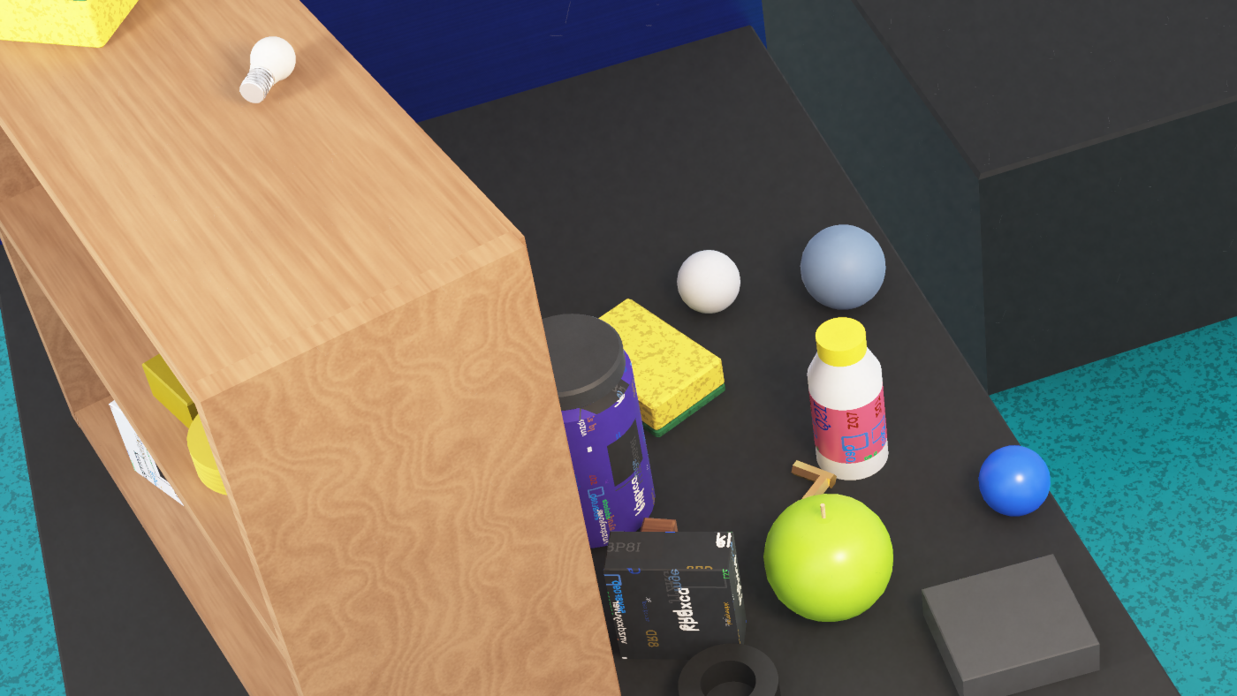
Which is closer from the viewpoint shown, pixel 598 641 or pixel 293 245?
pixel 293 245

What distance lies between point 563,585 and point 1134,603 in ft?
3.93

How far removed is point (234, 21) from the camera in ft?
4.21

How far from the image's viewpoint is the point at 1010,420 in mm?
2527

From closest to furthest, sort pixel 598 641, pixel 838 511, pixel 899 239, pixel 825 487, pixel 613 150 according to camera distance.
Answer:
pixel 598 641 < pixel 838 511 < pixel 825 487 < pixel 613 150 < pixel 899 239

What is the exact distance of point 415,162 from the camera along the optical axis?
3.839 ft

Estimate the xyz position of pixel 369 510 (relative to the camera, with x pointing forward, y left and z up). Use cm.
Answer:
(115.2, 12.0, -7.9)

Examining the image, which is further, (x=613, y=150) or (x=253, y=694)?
(x=613, y=150)

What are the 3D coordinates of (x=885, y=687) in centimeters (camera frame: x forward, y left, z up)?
(137.0, -15.3, -19.5)

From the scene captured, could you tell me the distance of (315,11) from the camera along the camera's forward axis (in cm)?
174.3

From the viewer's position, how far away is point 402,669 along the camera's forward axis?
4.025 ft

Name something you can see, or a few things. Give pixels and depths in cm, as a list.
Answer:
- bulb (267, 67): 121.6 cm

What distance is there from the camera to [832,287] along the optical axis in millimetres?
1576

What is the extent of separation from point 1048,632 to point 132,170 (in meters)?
0.57

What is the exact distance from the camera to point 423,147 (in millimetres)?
1178

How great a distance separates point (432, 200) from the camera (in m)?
1.15

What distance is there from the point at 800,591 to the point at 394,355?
0.37 meters

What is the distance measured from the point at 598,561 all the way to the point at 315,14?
50.9cm
